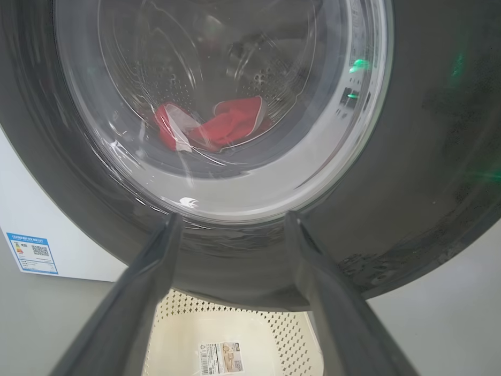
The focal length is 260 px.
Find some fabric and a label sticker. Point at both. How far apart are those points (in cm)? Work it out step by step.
Fabric: at (176, 130), depth ~ 38.9 cm
Label sticker: at (219, 355), depth ~ 46.6 cm
Gap across the image ~ 39.7 cm
Depth gap = 46.6 - 38.9 = 7.7 cm
Total distance = sqrt(gap across the image**2 + depth gap**2) = sqrt(39.7**2 + 7.7**2) = 40.4 cm
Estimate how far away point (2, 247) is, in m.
0.528
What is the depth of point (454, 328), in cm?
62.6
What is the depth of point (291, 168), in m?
0.379
